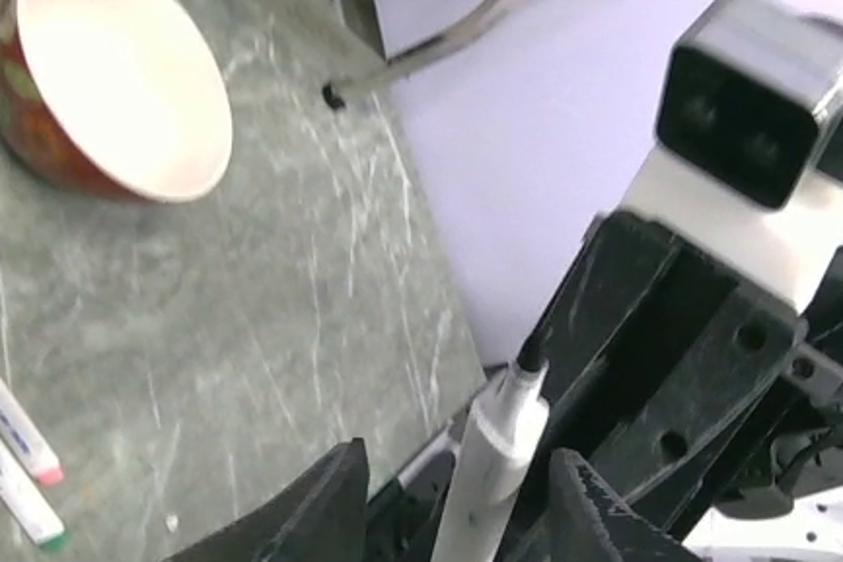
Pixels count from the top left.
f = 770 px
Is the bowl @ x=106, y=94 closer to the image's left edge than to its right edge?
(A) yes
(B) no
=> A
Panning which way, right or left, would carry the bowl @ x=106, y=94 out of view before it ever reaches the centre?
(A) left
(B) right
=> B
